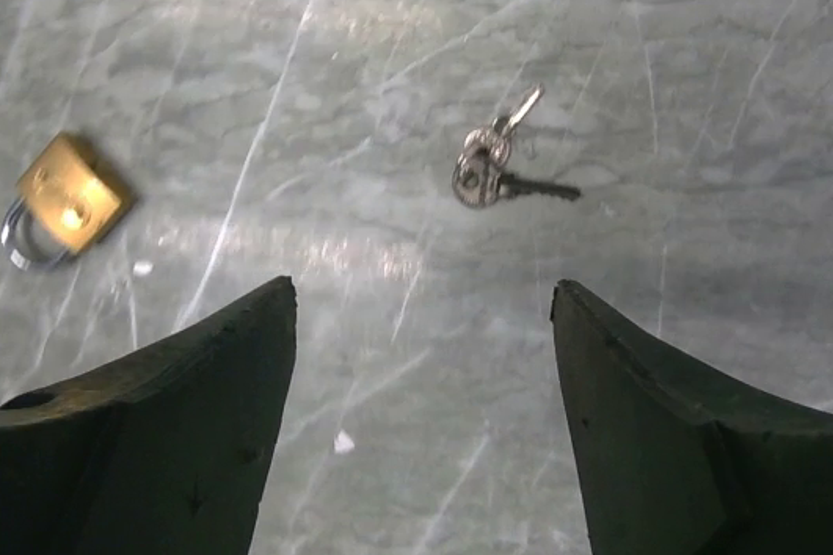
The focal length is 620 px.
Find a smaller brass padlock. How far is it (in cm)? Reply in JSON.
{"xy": [69, 190], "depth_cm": 23.3}
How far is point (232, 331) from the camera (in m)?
0.107
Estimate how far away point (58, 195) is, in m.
0.234
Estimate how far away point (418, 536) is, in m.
0.248
